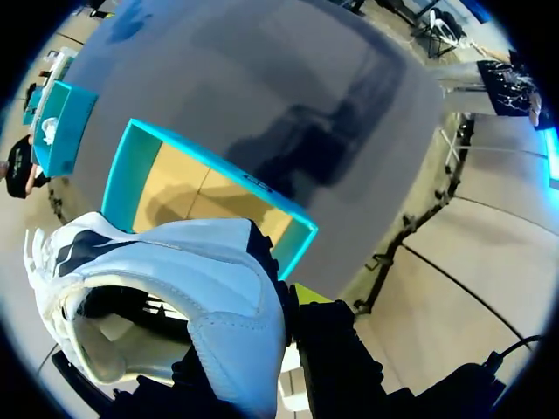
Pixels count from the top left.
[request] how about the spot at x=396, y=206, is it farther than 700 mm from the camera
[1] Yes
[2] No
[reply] [2] No
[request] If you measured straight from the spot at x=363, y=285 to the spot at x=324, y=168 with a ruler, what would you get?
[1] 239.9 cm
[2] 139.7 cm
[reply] [2] 139.7 cm
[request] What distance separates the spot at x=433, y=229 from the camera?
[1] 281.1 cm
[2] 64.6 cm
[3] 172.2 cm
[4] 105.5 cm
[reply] [4] 105.5 cm
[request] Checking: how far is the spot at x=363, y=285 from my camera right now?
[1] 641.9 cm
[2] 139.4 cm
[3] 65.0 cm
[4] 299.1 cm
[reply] [2] 139.4 cm
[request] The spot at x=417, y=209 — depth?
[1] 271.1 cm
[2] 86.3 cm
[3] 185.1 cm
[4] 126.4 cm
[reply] [4] 126.4 cm
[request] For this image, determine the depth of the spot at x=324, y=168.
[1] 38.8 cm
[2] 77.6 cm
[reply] [1] 38.8 cm
